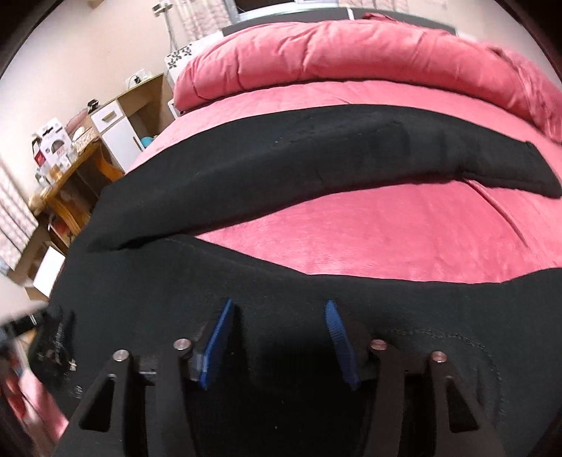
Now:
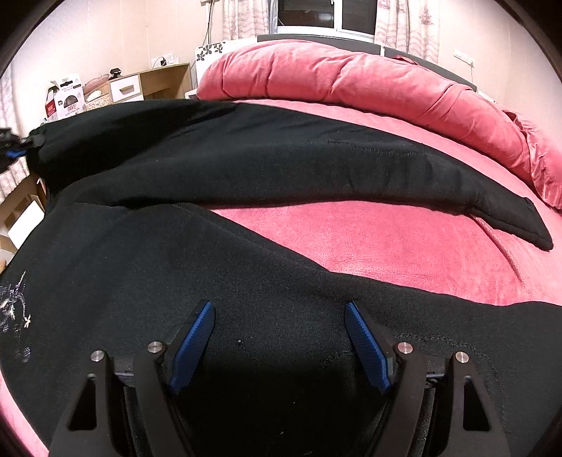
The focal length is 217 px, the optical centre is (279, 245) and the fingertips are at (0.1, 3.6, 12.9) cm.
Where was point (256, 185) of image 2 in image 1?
[230, 205]
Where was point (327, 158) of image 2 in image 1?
[291, 161]
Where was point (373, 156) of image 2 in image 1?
[339, 145]
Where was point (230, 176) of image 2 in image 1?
[205, 202]
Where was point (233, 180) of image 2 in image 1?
[208, 205]
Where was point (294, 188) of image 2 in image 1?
[265, 199]
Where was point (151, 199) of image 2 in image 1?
[147, 237]
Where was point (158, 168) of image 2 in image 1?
[144, 207]
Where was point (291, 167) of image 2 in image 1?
[257, 179]
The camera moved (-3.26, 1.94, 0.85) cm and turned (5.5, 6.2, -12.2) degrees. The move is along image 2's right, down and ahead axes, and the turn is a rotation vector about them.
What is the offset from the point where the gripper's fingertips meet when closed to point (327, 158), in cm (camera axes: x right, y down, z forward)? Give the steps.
Match in image 1: (291, 161)
Lens distortion: too large to triangulate
Depth by eye ≈ 16.1 cm
Right of the camera ≈ 3.9 cm
Down from the camera ≈ -7.0 cm
Offset = (right, down, depth) - fingertips = (3.9, -7.0, 16.1) - (0.1, 3.6, 12.9) = (3.8, -10.6, 3.2) cm
If I closed now, would that point be between the fingertips? no
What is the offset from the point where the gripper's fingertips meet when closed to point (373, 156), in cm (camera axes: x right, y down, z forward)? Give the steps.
Match in image 1: (339, 145)
Lens distortion: too large to triangulate
Depth by eye ≈ 16.0 cm
Right of the camera ≈ 8.1 cm
Down from the camera ≈ -7.6 cm
Offset = (right, down, depth) - fingertips = (8.1, -7.6, 16.0) - (0.1, 3.6, 12.9) = (8.0, -11.2, 3.1) cm
If I closed now, would that point be between the fingertips? no
